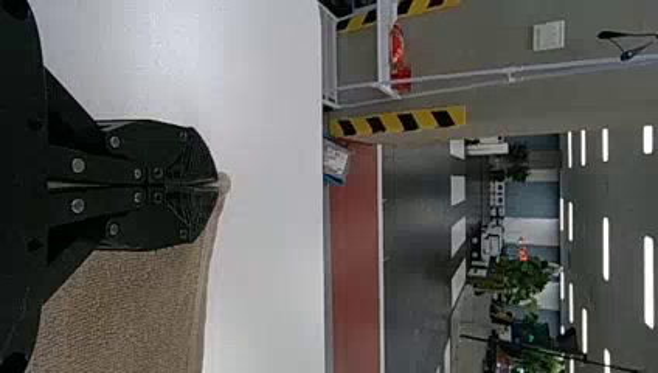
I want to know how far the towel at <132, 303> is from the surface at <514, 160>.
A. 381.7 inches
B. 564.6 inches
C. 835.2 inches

B. 564.6 inches

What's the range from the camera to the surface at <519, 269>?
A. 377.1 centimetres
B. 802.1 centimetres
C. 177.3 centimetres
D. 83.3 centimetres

B. 802.1 centimetres

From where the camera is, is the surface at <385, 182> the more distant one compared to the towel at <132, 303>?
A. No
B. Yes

B. Yes

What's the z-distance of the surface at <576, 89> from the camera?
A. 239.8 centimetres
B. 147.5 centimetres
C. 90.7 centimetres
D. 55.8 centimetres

B. 147.5 centimetres

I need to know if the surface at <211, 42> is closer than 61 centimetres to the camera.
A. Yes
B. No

A. Yes

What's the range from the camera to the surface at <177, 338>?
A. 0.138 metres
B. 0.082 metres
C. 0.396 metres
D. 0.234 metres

D. 0.234 metres

